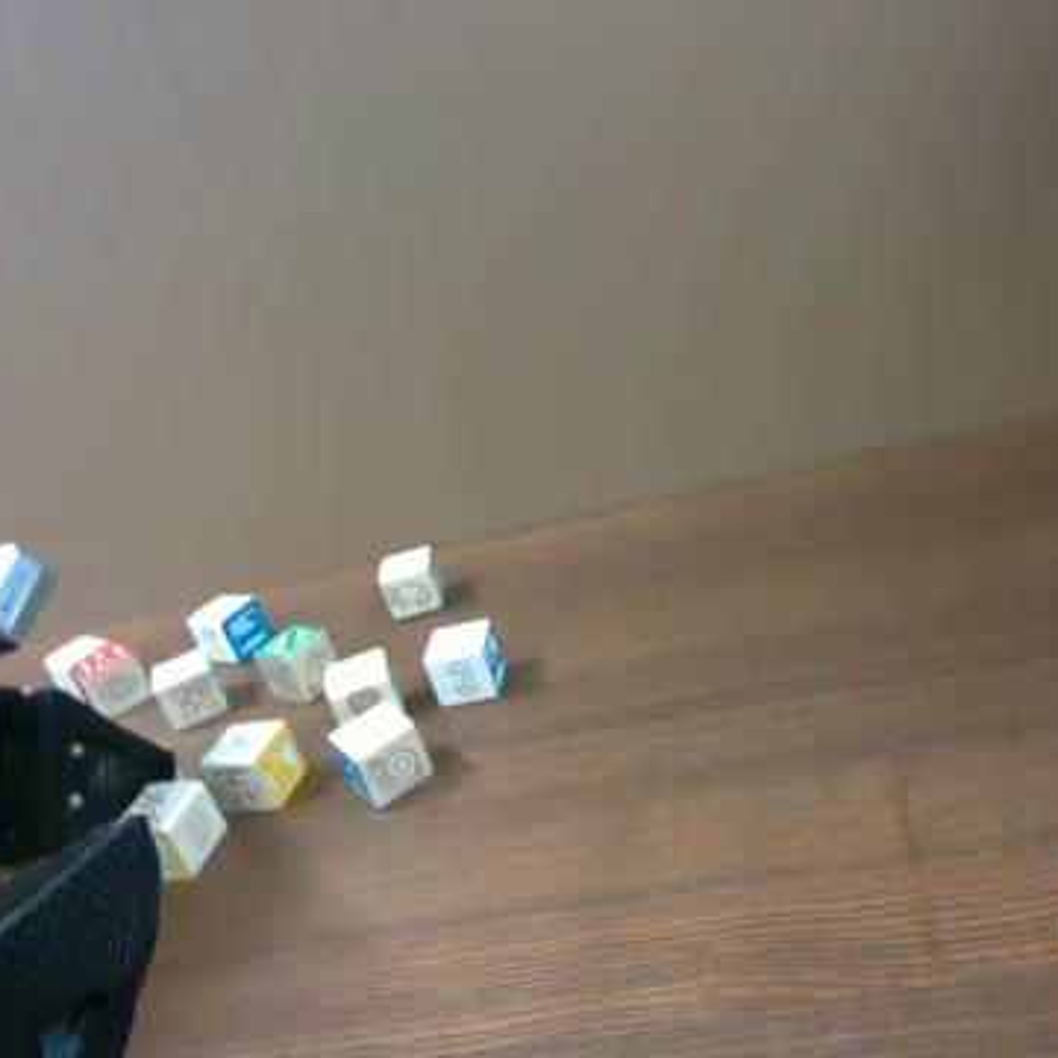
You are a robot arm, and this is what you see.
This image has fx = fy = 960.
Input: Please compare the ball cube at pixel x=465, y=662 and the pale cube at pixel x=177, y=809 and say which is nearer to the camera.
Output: The pale cube.
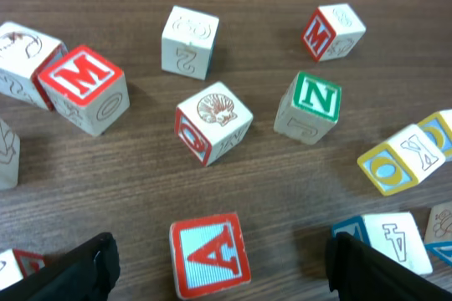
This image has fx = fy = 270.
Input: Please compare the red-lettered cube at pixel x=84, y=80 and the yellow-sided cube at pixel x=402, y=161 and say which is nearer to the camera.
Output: The red-lettered cube.
